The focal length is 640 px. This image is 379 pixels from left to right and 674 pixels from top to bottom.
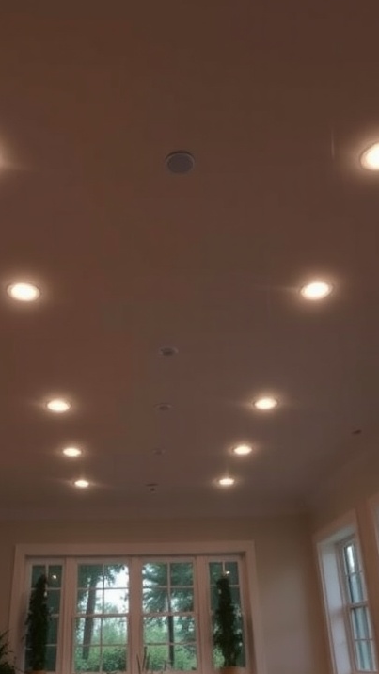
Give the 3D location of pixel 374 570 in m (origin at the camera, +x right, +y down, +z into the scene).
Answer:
(1.64, 2.06, 5.90)

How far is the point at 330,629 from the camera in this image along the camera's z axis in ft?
24.0

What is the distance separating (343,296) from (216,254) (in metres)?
0.80

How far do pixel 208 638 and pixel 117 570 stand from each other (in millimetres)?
1299

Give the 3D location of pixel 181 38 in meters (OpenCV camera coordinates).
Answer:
(-0.03, -0.91, 1.91)

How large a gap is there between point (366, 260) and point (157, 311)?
111 cm

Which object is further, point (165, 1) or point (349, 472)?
point (349, 472)

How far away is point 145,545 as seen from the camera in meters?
7.90

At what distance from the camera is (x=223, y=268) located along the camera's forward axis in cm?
311

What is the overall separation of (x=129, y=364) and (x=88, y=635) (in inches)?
190

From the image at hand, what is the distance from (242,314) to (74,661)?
569 cm

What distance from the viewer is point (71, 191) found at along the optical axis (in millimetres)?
2531

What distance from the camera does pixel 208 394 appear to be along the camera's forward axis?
15.1 feet

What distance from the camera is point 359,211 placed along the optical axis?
2.73m

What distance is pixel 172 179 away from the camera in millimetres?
2486

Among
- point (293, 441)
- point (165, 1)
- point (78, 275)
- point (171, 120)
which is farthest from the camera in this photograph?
point (293, 441)

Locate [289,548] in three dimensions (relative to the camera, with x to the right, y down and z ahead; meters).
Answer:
(1.20, 2.55, 8.00)

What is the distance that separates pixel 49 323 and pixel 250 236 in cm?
130

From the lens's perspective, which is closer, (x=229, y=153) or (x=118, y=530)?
(x=229, y=153)

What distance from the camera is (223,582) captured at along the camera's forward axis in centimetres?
770

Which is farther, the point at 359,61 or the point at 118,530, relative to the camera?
the point at 118,530

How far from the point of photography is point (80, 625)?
25.0 ft

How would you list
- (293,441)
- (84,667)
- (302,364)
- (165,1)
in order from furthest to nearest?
(84,667)
(293,441)
(302,364)
(165,1)
